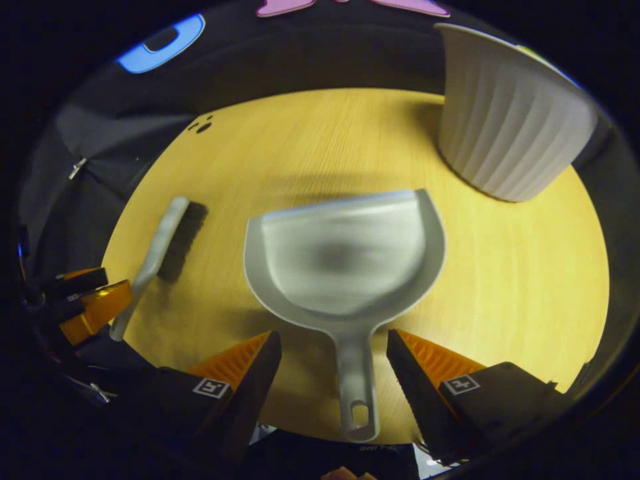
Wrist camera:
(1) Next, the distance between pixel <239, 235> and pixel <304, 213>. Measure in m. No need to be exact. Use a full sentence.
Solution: Pixel <239, 235> and pixel <304, 213> sit about 0.10 metres from each other.
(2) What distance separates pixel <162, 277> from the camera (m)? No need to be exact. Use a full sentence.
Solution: Looking through the camera, pixel <162, 277> is about 0.26 metres away.
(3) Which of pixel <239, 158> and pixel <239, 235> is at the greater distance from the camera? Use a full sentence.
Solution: Of pixel <239, 158> and pixel <239, 235>, the more distant from the viewpoint is pixel <239, 158>.
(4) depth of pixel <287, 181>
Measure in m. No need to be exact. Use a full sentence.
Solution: Measured from the camera, pixel <287, 181> is 0.29 metres away.
